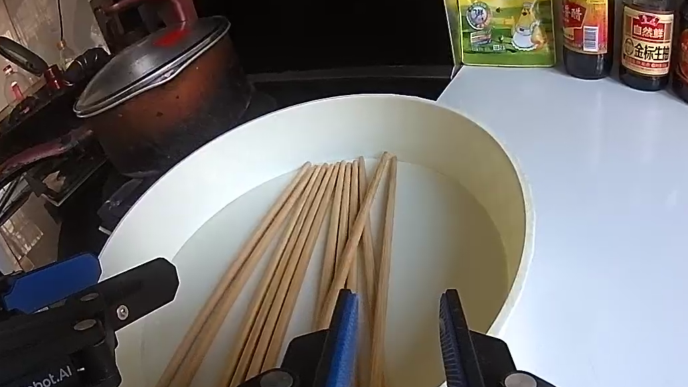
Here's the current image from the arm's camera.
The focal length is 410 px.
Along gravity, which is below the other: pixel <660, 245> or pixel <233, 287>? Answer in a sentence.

Pixel <660, 245> is lower.

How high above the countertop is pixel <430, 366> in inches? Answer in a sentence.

Its height is 1.0 inches.

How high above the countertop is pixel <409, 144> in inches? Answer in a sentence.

It's 1.8 inches up.

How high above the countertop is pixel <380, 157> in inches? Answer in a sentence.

Its height is 1.2 inches.

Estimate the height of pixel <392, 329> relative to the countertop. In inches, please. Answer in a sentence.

It's 1.0 inches up.

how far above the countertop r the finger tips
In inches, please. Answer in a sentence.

I'd estimate 4.3 inches.

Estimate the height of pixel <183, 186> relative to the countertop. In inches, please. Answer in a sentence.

It's 2.6 inches up.

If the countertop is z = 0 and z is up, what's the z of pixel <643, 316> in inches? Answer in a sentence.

Its height is 0.0 inches.

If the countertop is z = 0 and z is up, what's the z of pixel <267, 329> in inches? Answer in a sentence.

Its height is 1.2 inches.

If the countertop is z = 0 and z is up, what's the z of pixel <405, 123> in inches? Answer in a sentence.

It's 2.5 inches up.

